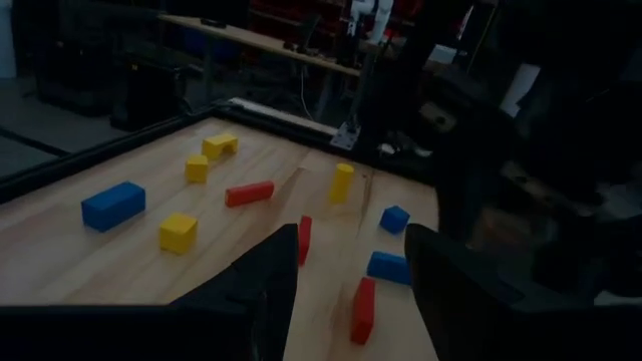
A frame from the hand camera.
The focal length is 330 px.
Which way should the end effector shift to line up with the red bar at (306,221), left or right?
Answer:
Looks like left.
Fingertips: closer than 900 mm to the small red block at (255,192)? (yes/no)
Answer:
yes
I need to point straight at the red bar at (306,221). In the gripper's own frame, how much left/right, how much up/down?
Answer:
To line the gripper up with the red bar at (306,221) in its own frame, it should move 33 mm to the left and 132 mm down.
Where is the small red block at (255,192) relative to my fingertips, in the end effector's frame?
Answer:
Move the gripper 110 mm to the left, 118 mm down and 346 mm forward.
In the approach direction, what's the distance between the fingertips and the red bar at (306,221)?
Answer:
Approx. 279 mm.
